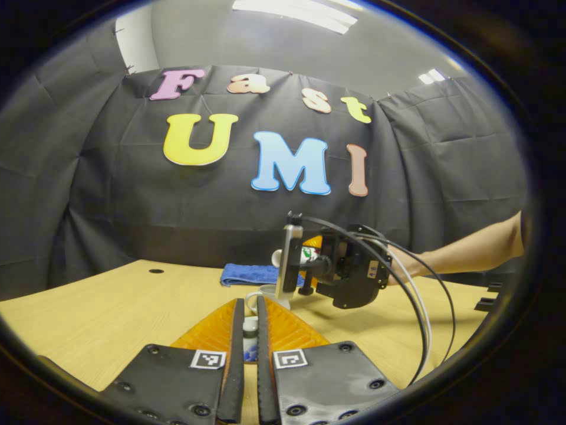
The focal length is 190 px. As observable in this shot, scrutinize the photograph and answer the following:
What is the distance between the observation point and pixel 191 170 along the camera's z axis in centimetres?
70.5

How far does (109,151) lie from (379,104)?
5.842 feet

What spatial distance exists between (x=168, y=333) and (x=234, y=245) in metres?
0.53

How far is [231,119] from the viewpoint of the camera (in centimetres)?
77.7

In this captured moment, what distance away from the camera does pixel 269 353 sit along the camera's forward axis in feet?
0.20

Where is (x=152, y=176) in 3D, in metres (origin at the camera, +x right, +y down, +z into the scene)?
(-0.547, -0.186, 0.653)

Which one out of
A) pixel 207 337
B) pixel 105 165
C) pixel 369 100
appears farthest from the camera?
pixel 369 100

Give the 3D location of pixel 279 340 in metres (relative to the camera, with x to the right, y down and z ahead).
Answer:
(0.002, 0.070, 0.071)

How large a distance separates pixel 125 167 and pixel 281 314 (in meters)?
0.93

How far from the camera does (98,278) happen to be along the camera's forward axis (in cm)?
31.8

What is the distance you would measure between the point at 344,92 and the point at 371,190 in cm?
81.2

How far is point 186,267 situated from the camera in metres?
0.66

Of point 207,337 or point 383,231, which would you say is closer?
point 207,337

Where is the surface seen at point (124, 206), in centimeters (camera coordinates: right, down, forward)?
(-67.7, -3.5, 60.4)

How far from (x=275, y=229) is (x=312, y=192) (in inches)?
10.00

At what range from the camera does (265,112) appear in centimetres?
83.0

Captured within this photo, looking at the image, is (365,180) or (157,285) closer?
(157,285)

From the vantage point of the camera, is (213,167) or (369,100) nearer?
(213,167)

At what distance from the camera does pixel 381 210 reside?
0.93m

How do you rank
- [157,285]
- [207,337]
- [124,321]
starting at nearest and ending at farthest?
[207,337] → [124,321] → [157,285]

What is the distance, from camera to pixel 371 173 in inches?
37.29

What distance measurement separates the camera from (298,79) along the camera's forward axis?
3.063ft

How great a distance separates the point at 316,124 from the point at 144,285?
3.562ft
